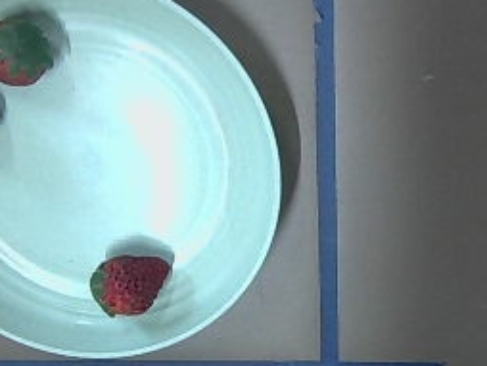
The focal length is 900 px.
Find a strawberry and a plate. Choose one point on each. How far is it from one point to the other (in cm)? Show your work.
Strawberry: at (127, 282), depth: about 44.8 cm
Plate: at (137, 150), depth: about 44.8 cm
Difference across the image: about 6.6 cm
Depth difference = 44.8 - 44.8 = 0.0 cm
Straight-line distance = sqrt(difference across the image^2 + depth difference^2) = sqrt(6.6^2 + 0.0^2) = 6.6 cm
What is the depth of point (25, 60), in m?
0.412
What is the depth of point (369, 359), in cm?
49.2
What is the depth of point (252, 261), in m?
0.448
